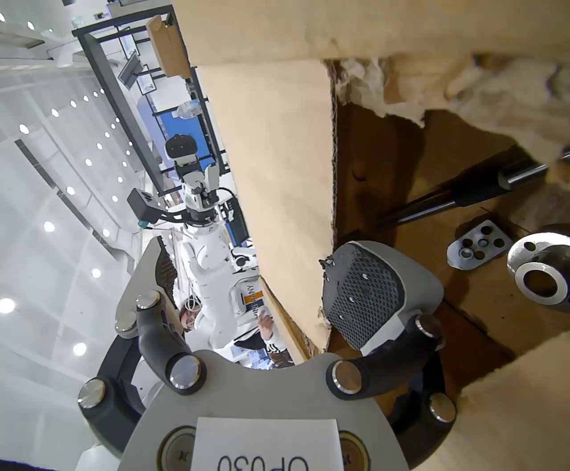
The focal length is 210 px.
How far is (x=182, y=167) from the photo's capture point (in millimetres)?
403

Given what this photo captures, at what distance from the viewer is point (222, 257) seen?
1.623 ft

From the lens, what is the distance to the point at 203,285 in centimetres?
51.6

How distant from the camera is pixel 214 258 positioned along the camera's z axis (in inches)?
18.85

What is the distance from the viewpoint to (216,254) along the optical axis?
0.477 metres

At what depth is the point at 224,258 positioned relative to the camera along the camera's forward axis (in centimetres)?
50.2
